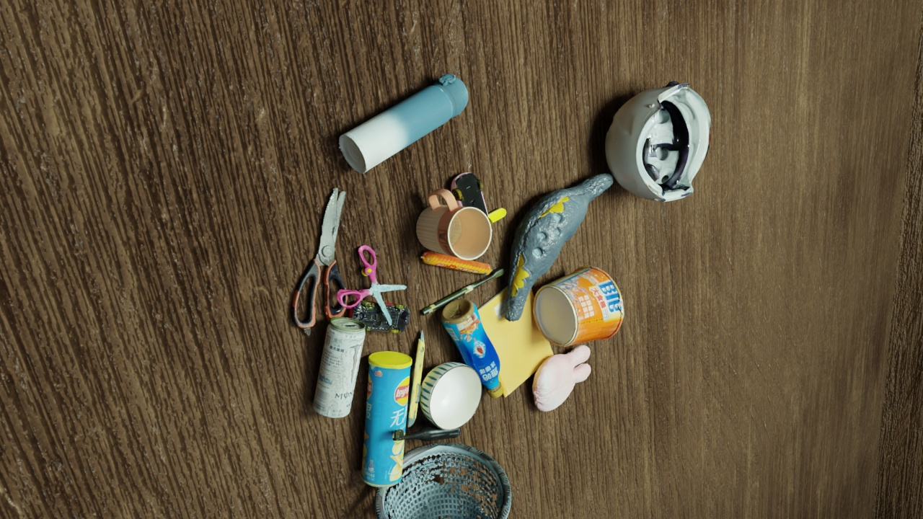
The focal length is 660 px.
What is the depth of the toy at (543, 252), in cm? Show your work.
Endpoints: (604, 173), (504, 318)
Actual span ≈ 32.8 cm
Span in the image = √((604 - 504)² + (318 - 173)²) = 176 px
Depth = focal length × actual span / span in the image = 660 × 32.8 / 176 = 123.0 cm
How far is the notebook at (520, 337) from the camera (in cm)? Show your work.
Endpoints: (503, 290), (529, 377)
Actual span ≈ 17.6 cm
Span in the image = √((529 - 503)² + (377 - 290)²) = 91 px
Depth = focal length × actual span / span in the image = 660 × 17.6 / 91 = 127.6 cm
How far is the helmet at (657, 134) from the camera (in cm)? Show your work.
Endpoints: (671, 82), (671, 201)
Actual span ≈ 23.9 cm
Span in the image = 201 - 82 = 119 px
Depth = focal length × actual span / span in the image = 660 × 23.9 / 119 = 132.6 cm
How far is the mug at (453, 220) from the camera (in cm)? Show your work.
Endpoints: (421, 212), (489, 246)
Actual span ≈ 12.2 cm
Span in the image = √((489 - 421)² + (246 - 212)²) = 76 px
Depth = focal length × actual span / span in the image = 660 × 12.2 / 76 = 105.9 cm
